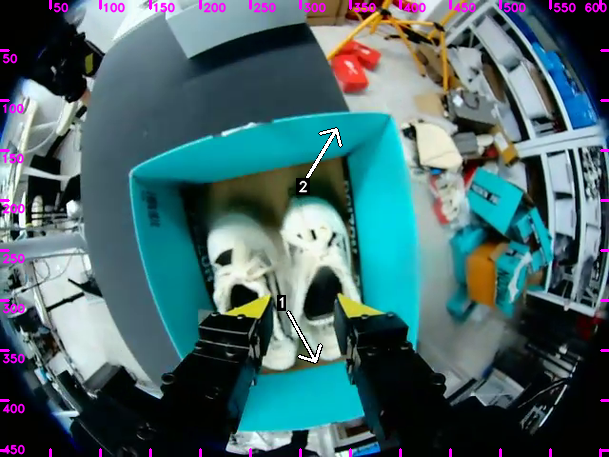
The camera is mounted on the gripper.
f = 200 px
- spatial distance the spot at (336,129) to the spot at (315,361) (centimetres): 39.4
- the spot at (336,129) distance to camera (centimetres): 19.5
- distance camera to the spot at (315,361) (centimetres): 33.1
